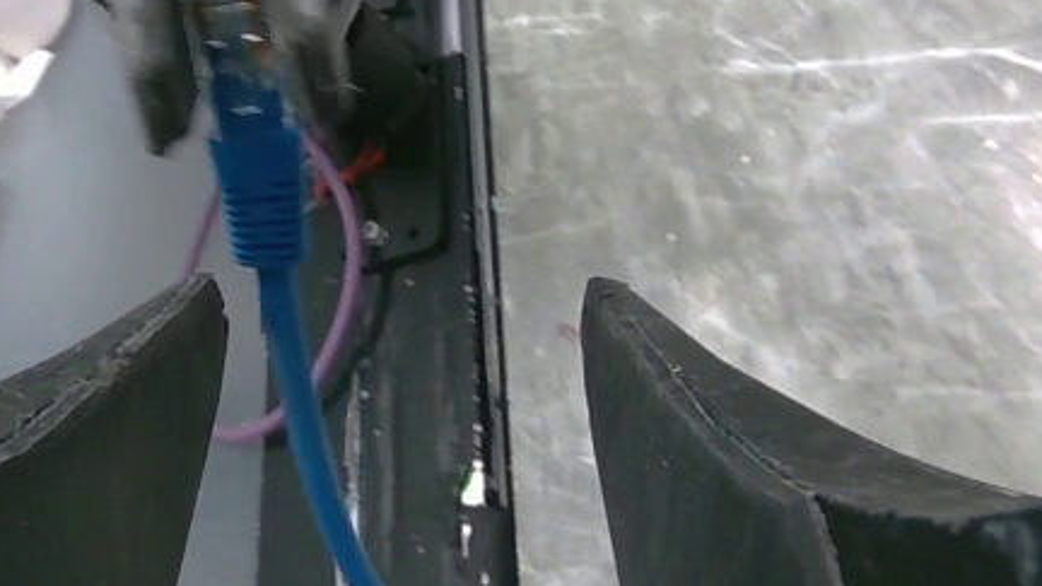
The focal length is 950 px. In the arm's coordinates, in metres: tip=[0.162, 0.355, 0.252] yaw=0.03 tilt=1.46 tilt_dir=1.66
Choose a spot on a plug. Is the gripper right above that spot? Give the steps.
Plug: pixel (252, 141)
Where the gripper would land: (399, 298)
Error right in the picture ~ -0.001 m
Error up in the picture ~ 0.009 m
Picture right, in the arm's axes = (cos(yaw), sin(yaw)) = (cos(0.03), sin(0.03)) = (1.000, 0.030)
Picture up, in the arm's axes = (-sin(yaw), cos(yaw)) = (-0.030, 1.000)
Move = error right * picture right + error up * picture up = -0.001 * (1.000, 0.030) + 0.009 * (-0.030, 1.000) = (-0.001, 0.009) m
New position = tip + move = (0.162, 0.355) + (-0.001, 0.009) = (0.161, 0.364) m
Distance to move = sqrt((-0.001)**2 + 0.009**2) = 0.009 m
Lined up (within 0.02 m)? 0.009 < 0.02, so yes
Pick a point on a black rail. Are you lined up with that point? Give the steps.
Black rail: pixel (428, 406)
Where the gripper would land: (399, 298)
Error right in the picture ~ -0.144 m (measured in the arm's xy plane; from this camera angle, the point appears right of the landing spot)
Error up in the picture ~ 0.078 m (measured in the arm's xy plane; from this camera angle, the point appears below the landing spot)
Picture right, in the arm's axes = (cos(yaw), sin(yaw)) = (cos(0.03), sin(0.03)) = (1.000, 0.030)
Picture up, in the arm's axes = (-sin(yaw), cos(yaw)) = (-0.030, 1.000)
Move = error right * picture right + error up * picture up = -0.144 * (1.000, 0.030) + 0.078 * (-0.030, 1.000) = (-0.146, 0.074) m
New position = tip + move = (0.162, 0.355) + (-0.146, 0.074) = (0.016, 0.429) m
Distance to move = sqrt((-0.146)**2 + 0.074**2) = 0.164 m
Lined up (within 0.02 m)? 0.164 >= 0.02, so no
